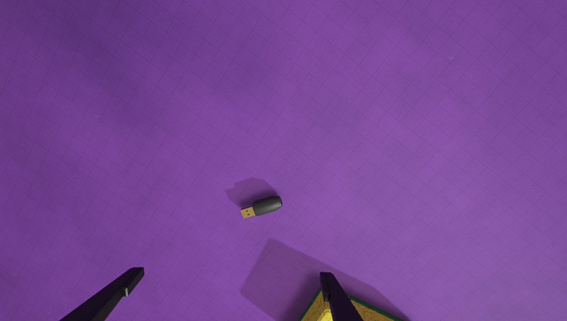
Work out how far the plug at pixel (262, 206) is from the spot at (555, 169). Answer in inches. Tell me briefly.
Around 9.4 in, point to point.
Please tell me the depth of the plug at pixel (262, 206) as seen from the camera. Answer in inches. Tell me briefly.
Estimated at 9.4 in.
What's the z-distance of the spot at (366, 37) from the camera? Answer in inches. Tell me briefly.
It's 8.3 in away.
depth check: the spot at (332, 112) beyond the spot at (386, 317)? Answer yes or no.
No.
